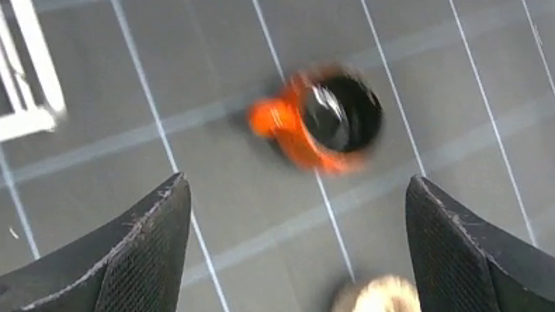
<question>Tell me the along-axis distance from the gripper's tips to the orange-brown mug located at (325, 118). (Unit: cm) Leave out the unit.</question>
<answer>20.4</answer>
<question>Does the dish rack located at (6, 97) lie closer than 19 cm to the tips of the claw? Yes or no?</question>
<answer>No.</answer>
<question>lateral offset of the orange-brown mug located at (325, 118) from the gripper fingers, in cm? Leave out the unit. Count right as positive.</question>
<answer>+1.8</answer>
